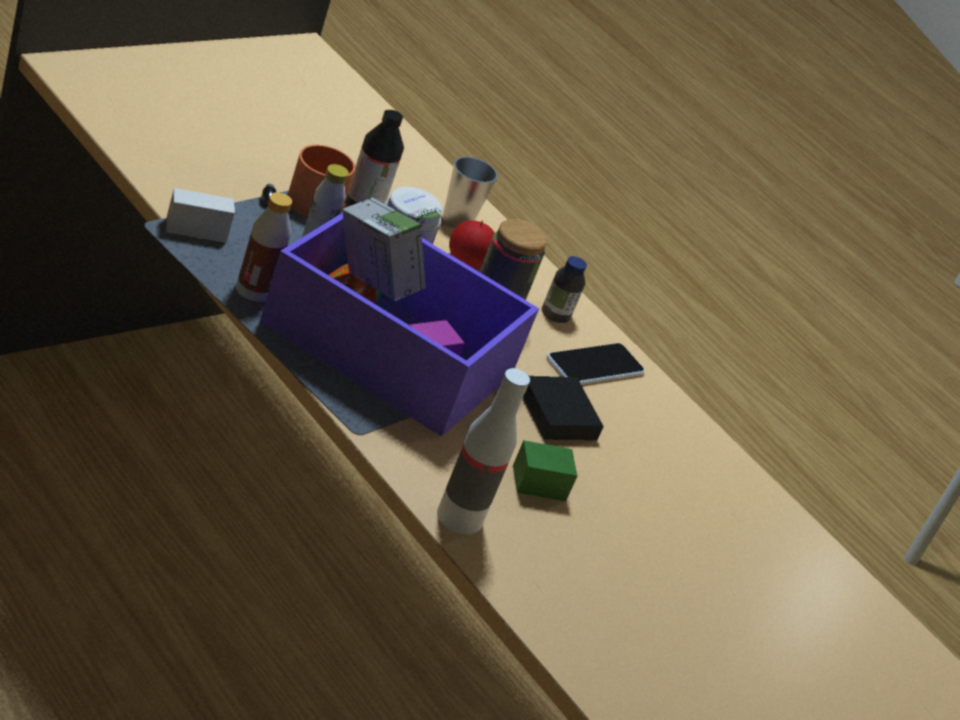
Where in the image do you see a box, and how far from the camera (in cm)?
(544, 470), 231.3 cm

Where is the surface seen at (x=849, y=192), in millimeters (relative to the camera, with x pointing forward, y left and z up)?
(4747, -970, 440)

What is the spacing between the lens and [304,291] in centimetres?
238.7

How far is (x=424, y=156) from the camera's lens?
2.94 m

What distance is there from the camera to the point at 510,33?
15.971ft

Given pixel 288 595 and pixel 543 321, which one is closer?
pixel 543 321

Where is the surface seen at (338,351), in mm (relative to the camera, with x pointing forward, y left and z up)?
(2400, 188, 11)

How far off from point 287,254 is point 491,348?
0.971ft

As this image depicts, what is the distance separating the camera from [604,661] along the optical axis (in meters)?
2.14

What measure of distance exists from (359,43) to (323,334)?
2.28 metres

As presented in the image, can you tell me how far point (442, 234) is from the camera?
2768 millimetres

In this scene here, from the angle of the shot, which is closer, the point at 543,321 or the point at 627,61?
the point at 543,321

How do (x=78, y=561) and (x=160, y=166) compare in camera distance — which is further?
(x=78, y=561)

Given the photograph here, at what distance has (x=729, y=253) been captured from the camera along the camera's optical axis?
14.087ft

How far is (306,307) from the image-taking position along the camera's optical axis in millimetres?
2397

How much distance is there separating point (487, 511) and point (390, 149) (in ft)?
2.25

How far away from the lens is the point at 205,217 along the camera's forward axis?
253.6cm

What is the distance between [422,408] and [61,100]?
31.73 inches
